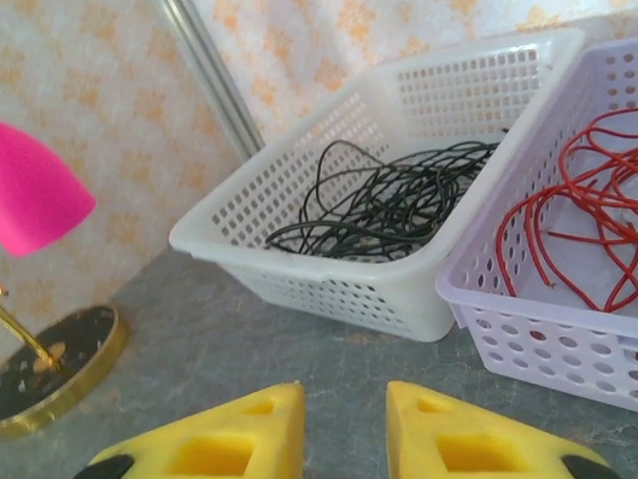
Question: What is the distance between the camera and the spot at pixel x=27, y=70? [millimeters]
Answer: 597mm.

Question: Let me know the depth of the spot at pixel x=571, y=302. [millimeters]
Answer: 301mm.

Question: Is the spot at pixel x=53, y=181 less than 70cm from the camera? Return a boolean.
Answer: True

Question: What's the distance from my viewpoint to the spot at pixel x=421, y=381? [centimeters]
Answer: 31.0cm.

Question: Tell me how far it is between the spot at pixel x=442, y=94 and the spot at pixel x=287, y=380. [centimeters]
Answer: 35.7cm.

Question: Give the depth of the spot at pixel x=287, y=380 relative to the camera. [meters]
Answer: 0.363m.

